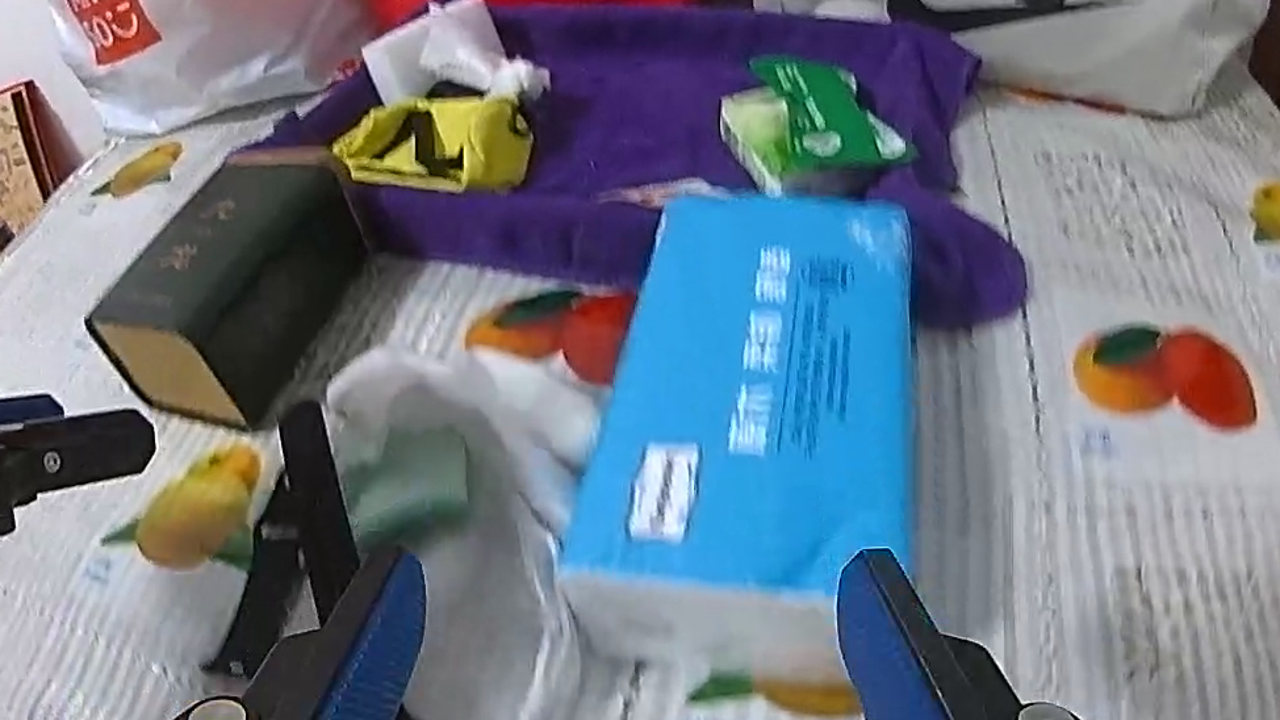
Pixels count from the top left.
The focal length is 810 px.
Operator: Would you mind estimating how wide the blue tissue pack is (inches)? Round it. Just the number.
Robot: 3
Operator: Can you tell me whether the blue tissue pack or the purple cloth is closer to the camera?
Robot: blue tissue pack
